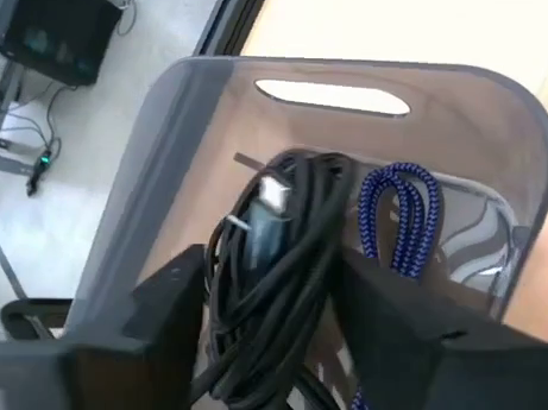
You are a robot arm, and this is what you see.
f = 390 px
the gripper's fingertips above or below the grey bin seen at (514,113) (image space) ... below
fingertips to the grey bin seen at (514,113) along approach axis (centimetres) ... 5.8
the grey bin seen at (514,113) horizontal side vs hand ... right
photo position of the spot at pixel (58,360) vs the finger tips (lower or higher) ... lower
